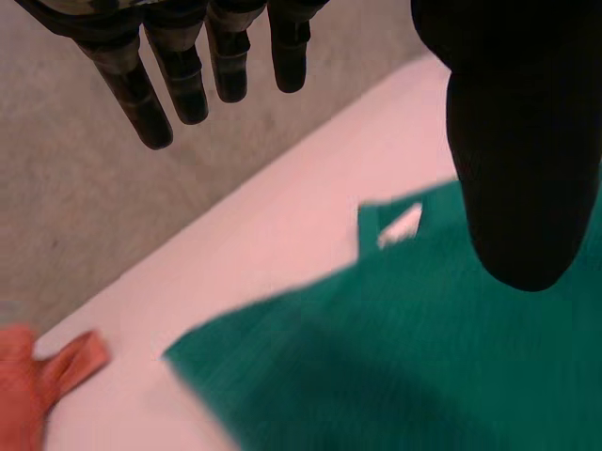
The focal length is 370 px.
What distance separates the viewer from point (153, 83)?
59.2cm

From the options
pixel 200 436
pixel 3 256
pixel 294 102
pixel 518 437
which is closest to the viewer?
pixel 518 437

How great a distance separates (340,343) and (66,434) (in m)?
0.248

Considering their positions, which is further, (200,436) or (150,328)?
(150,328)

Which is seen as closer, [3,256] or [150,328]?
[150,328]

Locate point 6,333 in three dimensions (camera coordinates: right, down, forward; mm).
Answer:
(-319, 113, 394)

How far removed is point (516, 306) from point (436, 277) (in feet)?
0.178

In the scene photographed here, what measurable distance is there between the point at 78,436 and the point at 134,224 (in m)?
0.367

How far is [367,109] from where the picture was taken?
72.7 cm

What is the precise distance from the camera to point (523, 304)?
0.211m

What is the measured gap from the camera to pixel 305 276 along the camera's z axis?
33.3cm

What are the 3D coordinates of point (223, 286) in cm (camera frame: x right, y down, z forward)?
(-8.3, 6.1, 39.2)

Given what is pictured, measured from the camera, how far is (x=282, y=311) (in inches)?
11.65

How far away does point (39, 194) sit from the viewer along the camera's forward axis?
0.524 m

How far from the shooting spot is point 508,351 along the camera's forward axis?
19.4cm

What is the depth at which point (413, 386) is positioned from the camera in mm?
200

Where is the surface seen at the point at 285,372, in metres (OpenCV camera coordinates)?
(-0.011, 0.096, 0.244)

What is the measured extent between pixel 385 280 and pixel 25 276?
0.524 m

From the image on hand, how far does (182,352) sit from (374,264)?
17.9 centimetres

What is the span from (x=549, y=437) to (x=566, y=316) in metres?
0.069

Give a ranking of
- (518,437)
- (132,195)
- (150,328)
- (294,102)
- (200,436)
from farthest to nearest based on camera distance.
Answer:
(294,102) > (132,195) > (150,328) > (200,436) > (518,437)

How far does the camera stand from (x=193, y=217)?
2.162ft

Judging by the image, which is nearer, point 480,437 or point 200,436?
point 480,437
